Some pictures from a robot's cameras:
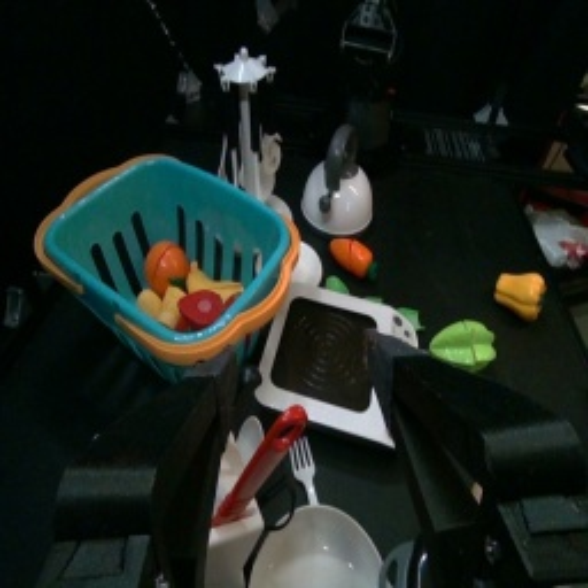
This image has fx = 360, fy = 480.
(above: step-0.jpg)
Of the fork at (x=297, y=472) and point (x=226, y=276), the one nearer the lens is the fork at (x=297, y=472).
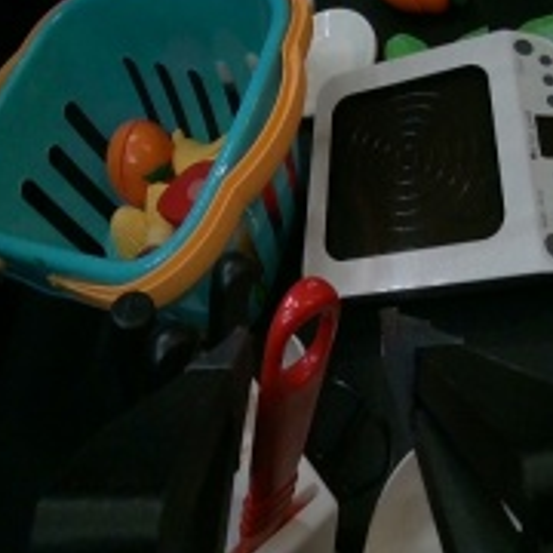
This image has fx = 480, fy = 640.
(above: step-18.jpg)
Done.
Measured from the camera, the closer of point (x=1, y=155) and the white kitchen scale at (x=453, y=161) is the white kitchen scale at (x=453, y=161).
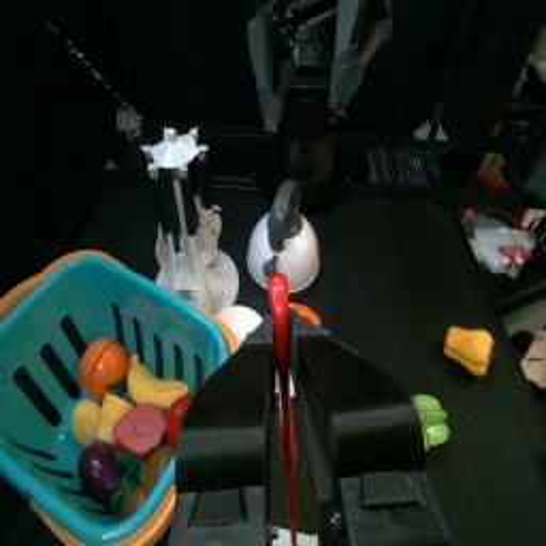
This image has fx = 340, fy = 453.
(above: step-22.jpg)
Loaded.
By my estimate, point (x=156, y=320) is 15.9 in from the camera.
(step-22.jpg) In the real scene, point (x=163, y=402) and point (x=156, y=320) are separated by 3.0 in, point to point.
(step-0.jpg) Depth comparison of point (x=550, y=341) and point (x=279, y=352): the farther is point (x=550, y=341).
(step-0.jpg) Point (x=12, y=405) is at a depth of 16.3 in.
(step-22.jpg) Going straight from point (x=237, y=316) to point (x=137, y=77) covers 22.4 in.
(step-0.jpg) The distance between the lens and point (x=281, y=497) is 14.6 in.
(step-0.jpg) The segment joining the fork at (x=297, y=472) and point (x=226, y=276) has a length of 8.4 in.
